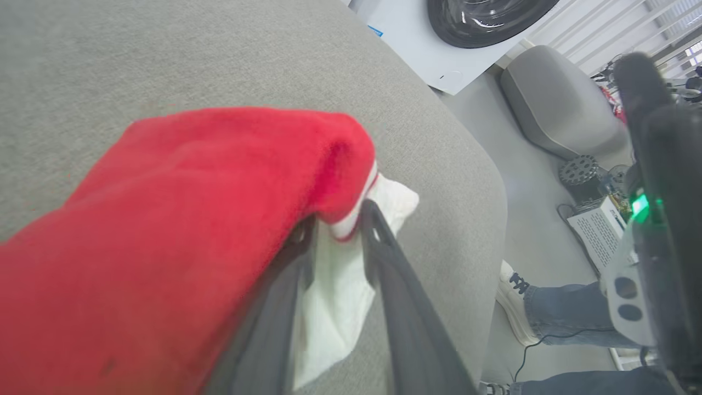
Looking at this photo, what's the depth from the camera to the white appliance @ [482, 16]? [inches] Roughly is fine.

Depth: 34 inches.

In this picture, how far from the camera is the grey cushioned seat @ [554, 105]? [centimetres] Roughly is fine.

142 centimetres.

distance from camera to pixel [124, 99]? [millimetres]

The camera is 166 millimetres from pixel [124, 99].

